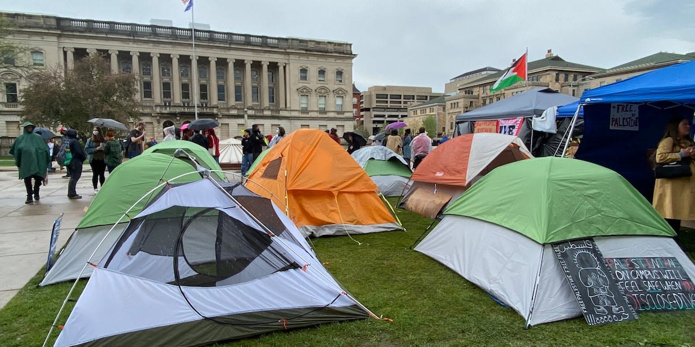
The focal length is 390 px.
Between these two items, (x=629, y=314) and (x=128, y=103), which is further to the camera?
(x=128, y=103)

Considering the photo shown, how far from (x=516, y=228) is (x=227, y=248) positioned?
290 centimetres

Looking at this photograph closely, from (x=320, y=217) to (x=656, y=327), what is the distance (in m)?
4.33

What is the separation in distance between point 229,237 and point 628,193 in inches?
160

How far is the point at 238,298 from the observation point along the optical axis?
3.31 metres

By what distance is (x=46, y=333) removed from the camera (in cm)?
327

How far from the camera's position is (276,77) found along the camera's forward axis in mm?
54531

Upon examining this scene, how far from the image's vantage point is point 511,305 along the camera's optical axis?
12.0 ft

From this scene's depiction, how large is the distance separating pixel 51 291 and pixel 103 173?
5.77 metres

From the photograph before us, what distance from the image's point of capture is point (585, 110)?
22.2ft

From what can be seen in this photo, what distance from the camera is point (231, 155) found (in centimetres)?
2112

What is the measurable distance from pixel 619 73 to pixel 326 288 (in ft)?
192

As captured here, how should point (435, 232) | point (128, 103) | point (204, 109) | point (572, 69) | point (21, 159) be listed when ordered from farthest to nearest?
point (572, 69)
point (204, 109)
point (128, 103)
point (21, 159)
point (435, 232)

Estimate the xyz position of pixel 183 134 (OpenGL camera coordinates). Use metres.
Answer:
(-4.65, 1.11, -10.98)

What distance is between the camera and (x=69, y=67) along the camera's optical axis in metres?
32.0

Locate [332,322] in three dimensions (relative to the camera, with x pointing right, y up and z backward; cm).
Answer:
(-14, -133, -344)

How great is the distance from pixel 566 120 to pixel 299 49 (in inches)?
1893

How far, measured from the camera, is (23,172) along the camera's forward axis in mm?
8258

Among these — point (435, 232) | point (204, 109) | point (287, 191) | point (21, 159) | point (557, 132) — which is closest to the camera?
point (435, 232)

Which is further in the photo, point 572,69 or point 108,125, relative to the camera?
point 572,69

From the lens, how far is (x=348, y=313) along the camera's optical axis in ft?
11.5

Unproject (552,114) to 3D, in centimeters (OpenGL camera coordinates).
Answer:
(438, 127, -827)

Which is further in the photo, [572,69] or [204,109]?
[572,69]
